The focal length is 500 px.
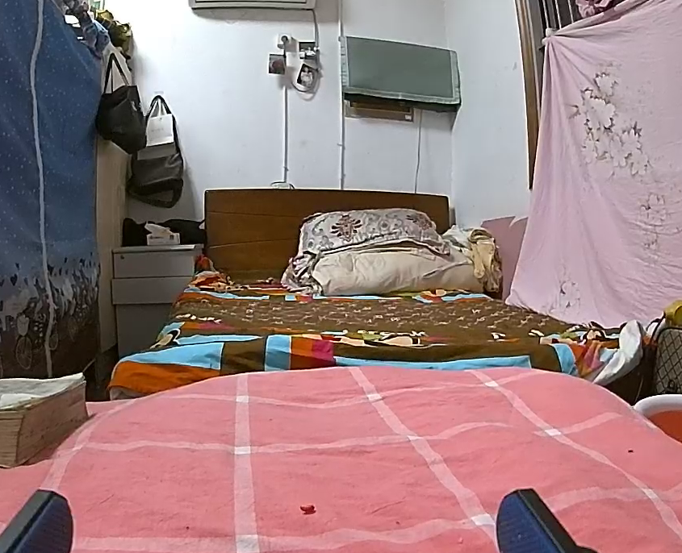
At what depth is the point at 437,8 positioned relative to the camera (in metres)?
2.936

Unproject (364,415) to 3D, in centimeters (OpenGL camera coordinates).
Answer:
(1.8, -9.8, -34.3)

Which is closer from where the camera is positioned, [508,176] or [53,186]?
[53,186]

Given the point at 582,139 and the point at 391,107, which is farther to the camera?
the point at 391,107

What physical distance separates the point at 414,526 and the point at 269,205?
2603mm

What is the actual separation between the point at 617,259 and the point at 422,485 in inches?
63.73

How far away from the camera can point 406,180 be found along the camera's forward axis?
2942 mm

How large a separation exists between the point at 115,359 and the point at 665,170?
2403mm

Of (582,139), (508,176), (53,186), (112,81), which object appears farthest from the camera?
(508,176)

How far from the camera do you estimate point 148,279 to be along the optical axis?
2.226m

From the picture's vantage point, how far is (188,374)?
75.4 centimetres

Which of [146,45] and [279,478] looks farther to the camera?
[146,45]

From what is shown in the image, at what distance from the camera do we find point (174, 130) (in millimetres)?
2664

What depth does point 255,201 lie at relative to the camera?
270.5cm

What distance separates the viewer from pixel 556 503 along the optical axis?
202 mm

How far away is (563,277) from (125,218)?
2.163m

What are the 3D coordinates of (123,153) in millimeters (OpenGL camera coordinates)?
(-1117, 685, -2393)

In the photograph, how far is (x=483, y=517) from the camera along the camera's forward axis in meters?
0.198

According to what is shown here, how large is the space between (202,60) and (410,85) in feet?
4.010

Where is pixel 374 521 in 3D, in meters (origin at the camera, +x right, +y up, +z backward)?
(0.017, -0.106, -0.198)

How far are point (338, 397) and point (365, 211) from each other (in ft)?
7.280

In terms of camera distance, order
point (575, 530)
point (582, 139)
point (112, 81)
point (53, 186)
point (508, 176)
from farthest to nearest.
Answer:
1. point (508, 176)
2. point (112, 81)
3. point (582, 139)
4. point (53, 186)
5. point (575, 530)

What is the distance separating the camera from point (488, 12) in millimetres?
2401
